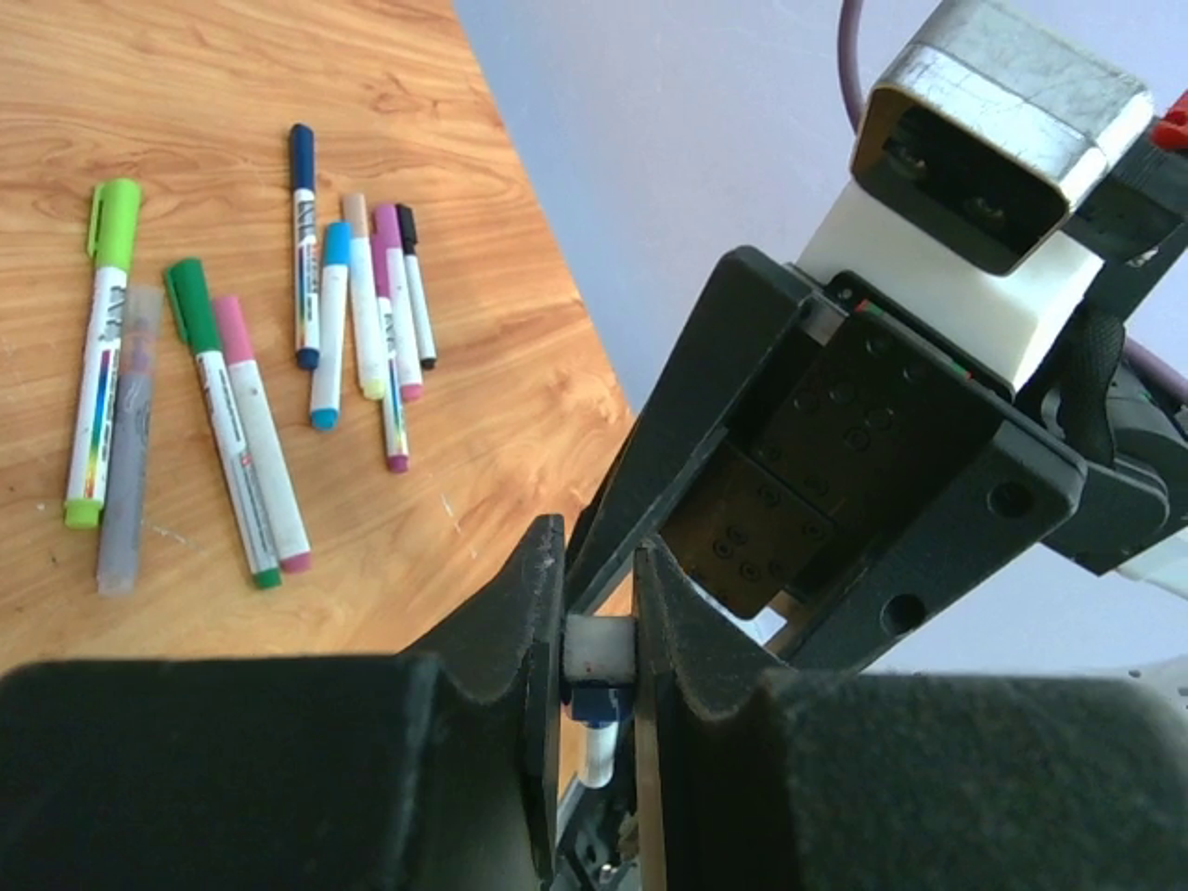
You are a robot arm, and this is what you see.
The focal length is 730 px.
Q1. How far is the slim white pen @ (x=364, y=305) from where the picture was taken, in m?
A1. 0.38 m.

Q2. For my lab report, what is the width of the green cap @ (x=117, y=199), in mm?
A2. 16 mm.

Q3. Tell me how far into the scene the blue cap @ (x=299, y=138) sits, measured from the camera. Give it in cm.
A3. 38 cm.

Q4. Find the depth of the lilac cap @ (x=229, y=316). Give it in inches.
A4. 12 in.

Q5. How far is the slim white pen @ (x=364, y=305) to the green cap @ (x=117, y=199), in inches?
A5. 5 in.

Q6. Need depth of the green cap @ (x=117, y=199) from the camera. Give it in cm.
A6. 28 cm.

